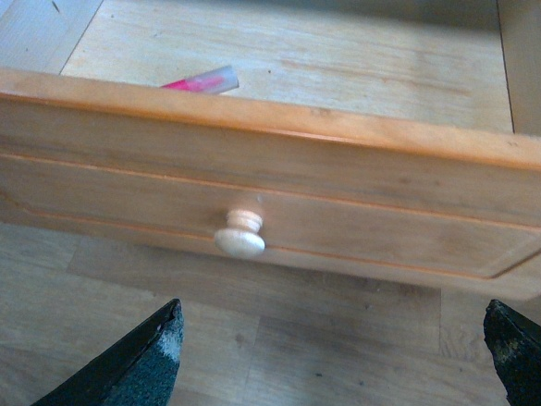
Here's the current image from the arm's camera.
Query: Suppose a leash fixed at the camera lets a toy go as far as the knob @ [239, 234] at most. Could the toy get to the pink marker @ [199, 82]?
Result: no
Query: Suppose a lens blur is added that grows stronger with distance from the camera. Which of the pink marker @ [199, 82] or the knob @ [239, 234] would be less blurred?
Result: the knob
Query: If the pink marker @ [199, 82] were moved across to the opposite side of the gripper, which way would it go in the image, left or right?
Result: right
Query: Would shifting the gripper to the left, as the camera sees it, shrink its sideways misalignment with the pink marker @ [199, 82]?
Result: yes
